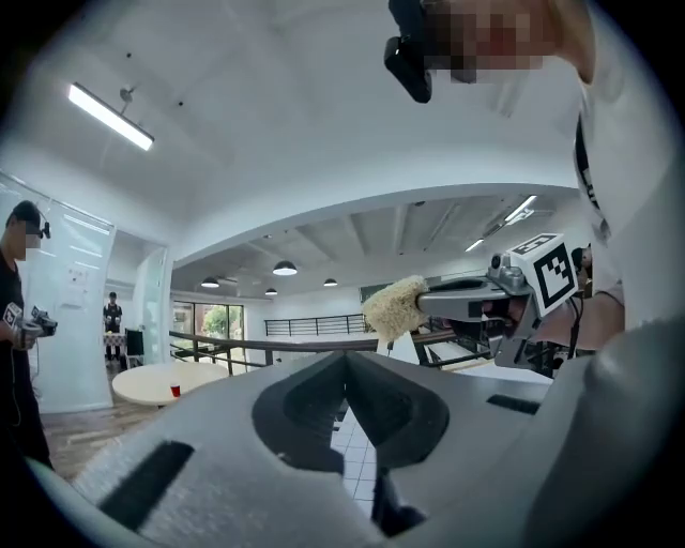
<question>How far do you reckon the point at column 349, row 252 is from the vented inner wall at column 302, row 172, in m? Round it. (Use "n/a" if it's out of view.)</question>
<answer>n/a</answer>
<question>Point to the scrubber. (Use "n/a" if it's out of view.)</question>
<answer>column 393, row 306</answer>
